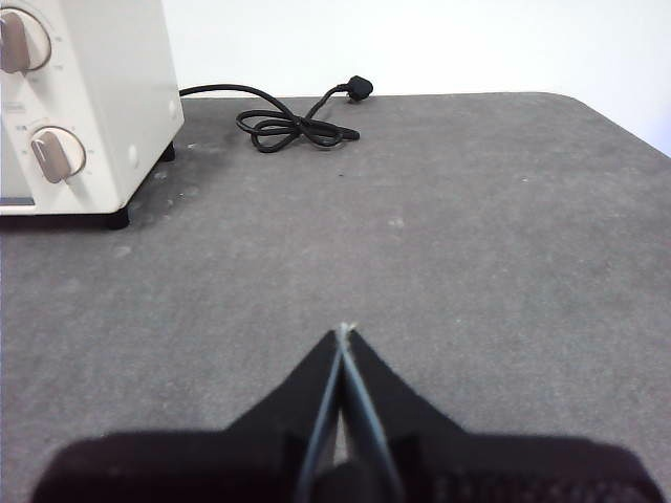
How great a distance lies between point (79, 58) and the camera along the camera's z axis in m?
0.308

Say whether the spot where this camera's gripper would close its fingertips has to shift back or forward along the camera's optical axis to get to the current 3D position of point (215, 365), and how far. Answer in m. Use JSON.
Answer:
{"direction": "forward", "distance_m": 0.143}

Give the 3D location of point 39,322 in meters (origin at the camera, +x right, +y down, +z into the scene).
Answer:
(-0.196, 0.047, 0.305)

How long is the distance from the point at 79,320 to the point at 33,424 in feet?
0.262

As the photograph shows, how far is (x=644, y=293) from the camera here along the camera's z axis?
0.338 meters

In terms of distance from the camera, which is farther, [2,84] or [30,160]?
[30,160]

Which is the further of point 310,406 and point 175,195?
point 175,195

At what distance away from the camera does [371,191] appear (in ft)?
1.538

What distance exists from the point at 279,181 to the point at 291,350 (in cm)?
23.8

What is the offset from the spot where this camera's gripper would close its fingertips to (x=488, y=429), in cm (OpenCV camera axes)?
(7.4, 6.6, 11.1)

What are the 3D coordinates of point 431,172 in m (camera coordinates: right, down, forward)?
(0.094, -0.083, 0.506)

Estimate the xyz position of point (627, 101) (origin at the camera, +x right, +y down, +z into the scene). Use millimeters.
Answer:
(448, -236, 751)

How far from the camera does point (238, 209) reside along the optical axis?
17.07 inches

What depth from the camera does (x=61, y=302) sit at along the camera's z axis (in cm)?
32.1

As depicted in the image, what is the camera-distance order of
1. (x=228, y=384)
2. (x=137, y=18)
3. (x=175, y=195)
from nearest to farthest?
(x=228, y=384), (x=137, y=18), (x=175, y=195)

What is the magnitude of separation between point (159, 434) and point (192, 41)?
729 millimetres

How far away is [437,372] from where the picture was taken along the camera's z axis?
27.5cm

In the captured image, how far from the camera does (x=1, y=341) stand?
0.951ft

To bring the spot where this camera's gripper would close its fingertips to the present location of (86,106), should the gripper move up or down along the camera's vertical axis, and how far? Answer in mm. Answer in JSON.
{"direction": "up", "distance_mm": 123}

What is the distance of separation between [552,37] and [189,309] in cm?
65.7

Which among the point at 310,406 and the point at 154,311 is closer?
the point at 310,406

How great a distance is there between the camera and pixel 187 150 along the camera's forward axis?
0.549 m

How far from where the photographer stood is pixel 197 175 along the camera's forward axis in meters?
0.491

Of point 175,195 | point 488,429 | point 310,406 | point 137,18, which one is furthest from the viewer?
point 175,195

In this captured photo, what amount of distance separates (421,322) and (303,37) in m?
0.528

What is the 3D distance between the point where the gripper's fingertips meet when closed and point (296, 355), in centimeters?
15.8
